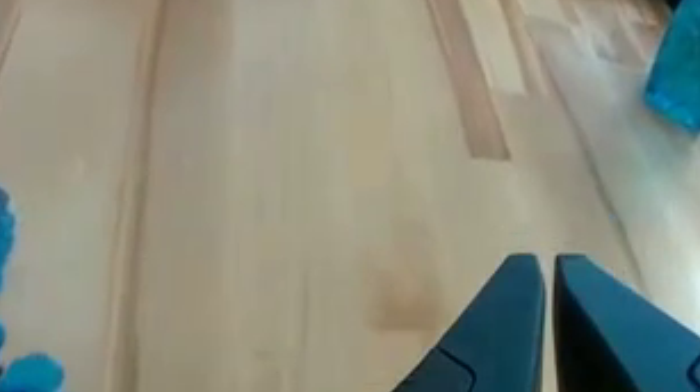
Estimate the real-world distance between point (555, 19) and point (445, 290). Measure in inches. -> 9.7 inches
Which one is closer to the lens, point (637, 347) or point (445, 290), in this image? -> Point (637, 347)
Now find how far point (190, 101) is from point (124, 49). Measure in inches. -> 1.6 inches
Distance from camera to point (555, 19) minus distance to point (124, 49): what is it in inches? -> 4.7 inches
